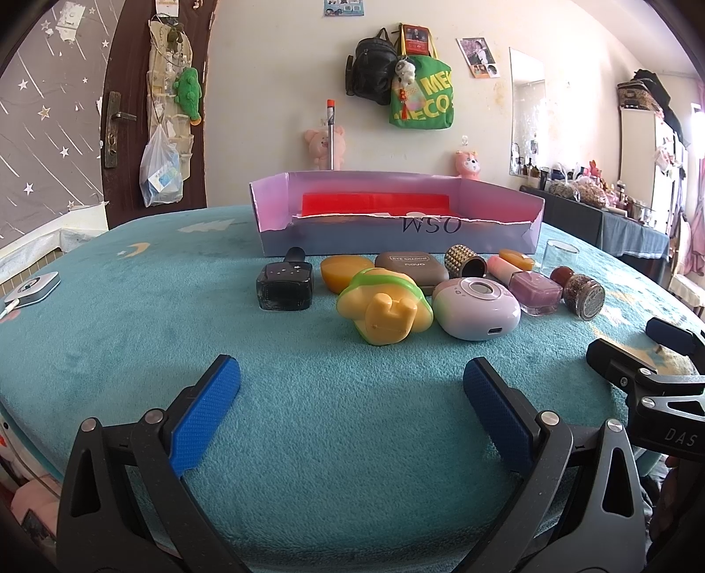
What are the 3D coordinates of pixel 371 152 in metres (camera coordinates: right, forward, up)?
(0.109, 1.266, 0.652)

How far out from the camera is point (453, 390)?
0.104 meters

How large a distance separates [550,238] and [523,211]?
0.434 ft

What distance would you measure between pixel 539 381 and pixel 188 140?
1.345 metres

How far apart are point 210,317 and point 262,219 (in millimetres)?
123

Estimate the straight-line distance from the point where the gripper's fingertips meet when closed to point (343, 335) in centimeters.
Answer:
1.2

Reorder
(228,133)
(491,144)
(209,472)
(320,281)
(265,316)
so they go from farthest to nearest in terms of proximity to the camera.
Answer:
(491,144) → (228,133) → (320,281) → (265,316) → (209,472)

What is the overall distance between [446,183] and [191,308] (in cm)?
43.7

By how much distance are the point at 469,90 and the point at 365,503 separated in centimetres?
167.2

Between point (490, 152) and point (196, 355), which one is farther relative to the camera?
point (490, 152)

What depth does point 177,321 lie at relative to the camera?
0.144 metres

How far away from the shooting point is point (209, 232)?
0.334m

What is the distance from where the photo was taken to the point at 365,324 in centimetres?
12.3

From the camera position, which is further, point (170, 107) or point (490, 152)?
point (490, 152)

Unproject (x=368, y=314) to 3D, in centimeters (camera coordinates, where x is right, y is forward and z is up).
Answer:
(0.8, 11.9, -1.5)

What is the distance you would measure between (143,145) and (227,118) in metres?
0.583

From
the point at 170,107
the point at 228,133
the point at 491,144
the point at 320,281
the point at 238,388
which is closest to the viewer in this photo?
the point at 238,388

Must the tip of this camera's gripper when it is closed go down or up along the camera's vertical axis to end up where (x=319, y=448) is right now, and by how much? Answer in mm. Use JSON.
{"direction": "down", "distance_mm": 22}

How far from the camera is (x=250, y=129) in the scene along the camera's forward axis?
3.836 feet

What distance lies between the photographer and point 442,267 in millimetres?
183

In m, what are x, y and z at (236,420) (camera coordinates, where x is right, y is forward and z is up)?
(-0.043, 0.088, -0.053)

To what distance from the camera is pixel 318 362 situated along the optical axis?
12.1 cm

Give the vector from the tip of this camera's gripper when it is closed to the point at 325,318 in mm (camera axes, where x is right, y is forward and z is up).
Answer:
(-14, 24, 13)

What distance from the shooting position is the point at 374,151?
1.264 m

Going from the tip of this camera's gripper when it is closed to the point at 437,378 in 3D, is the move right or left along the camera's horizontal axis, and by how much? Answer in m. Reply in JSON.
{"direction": "right", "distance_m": 0.039}

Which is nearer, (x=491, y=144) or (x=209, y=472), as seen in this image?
(x=209, y=472)

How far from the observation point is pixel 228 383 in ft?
0.311
